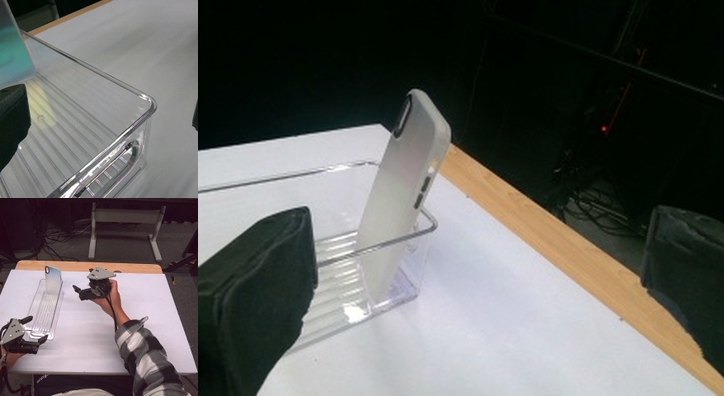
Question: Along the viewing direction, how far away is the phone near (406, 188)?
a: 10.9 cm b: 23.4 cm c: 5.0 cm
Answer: b

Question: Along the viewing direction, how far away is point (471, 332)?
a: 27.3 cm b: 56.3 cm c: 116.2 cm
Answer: a

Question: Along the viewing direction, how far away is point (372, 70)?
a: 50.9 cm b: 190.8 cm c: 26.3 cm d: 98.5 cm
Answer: d

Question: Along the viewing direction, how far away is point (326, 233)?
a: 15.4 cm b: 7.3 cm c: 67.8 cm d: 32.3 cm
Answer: d

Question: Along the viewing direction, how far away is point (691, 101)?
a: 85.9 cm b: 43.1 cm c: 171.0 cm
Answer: a

